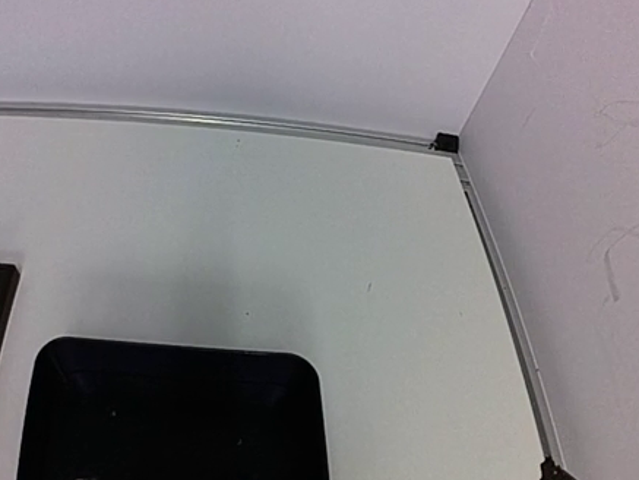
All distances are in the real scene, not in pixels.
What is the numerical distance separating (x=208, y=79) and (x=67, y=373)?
14.32 inches

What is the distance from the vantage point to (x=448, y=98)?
1.954 ft

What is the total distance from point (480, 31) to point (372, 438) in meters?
0.445

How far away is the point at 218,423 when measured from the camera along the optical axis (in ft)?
1.088

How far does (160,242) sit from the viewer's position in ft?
1.379

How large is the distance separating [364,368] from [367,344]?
0.022 metres

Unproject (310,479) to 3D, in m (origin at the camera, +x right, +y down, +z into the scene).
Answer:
(-0.006, 0.151, 0.293)

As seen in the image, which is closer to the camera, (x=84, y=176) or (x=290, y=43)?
(x=84, y=176)

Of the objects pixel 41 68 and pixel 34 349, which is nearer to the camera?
pixel 34 349

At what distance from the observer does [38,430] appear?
0.868ft

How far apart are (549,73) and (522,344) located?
27.6 cm

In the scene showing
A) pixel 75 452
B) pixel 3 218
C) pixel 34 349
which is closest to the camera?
pixel 75 452

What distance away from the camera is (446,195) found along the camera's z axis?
55.0 cm

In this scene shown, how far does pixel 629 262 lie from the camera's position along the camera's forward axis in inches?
13.85

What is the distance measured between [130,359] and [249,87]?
35.9 centimetres

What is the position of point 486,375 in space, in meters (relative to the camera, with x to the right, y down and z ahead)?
(0.146, 0.117, 0.412)

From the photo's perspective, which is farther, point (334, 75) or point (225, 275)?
point (334, 75)

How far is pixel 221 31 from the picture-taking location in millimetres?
495

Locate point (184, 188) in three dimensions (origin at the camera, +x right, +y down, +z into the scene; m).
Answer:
(-0.128, -0.050, 0.467)

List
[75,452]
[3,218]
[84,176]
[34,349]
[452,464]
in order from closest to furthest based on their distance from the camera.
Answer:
[75,452]
[34,349]
[452,464]
[3,218]
[84,176]

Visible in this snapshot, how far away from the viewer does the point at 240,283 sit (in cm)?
41.5

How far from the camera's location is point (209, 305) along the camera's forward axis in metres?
0.394

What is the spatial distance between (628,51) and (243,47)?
0.383 metres
